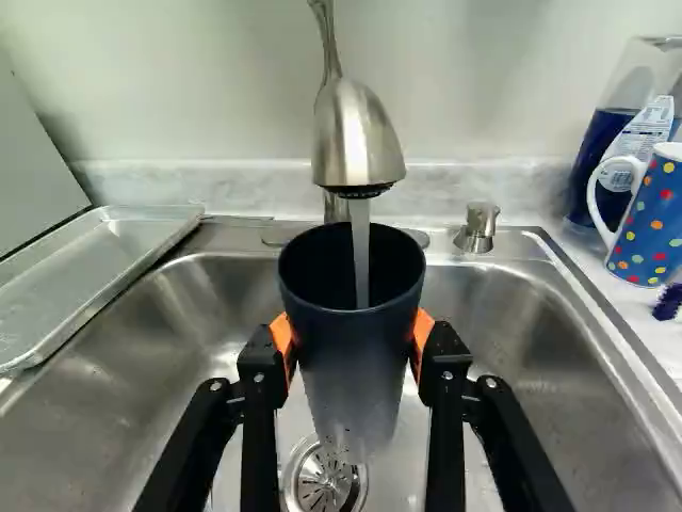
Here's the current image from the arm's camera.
Tell me the distance from the viewpoint to the small metal knob at [478, 226]. [millimeters]
Answer:
353 millimeters, roughly.
camera to the shallow metal tray at [97, 272] distance pls
[millimeters]
Answer:
It's 367 millimeters away.
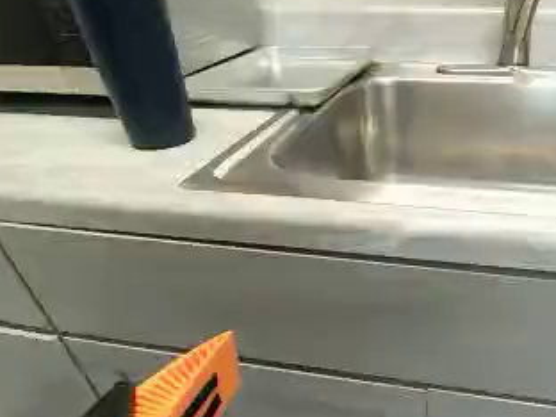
Tell me the distance from the viewpoint to point [114, 65]. [millimeters]
Answer:
507 millimeters, roughly.
camera to point [4, 22] distance pls
[millimeters]
Answer:
It's 659 millimeters away.
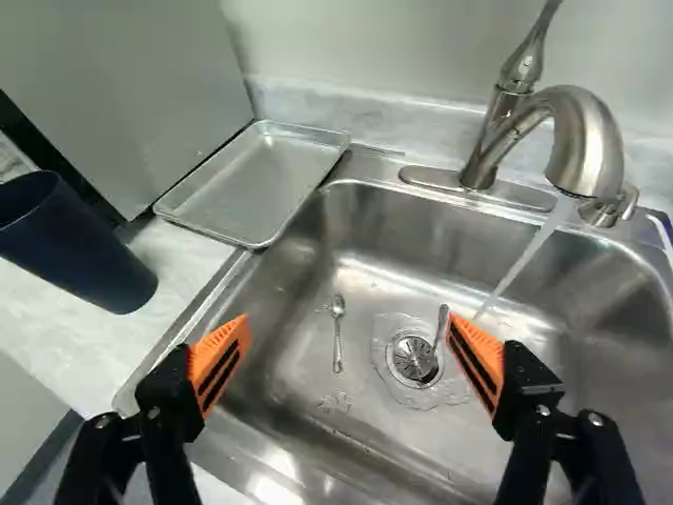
Tell me the distance from the viewpoint to the flat silver metal tray at [251, 184]. [millimeters]
Answer:
482 millimeters, roughly.
camera to point [325, 246] distance pls
[millimeters]
Answer:
It's 542 millimeters away.
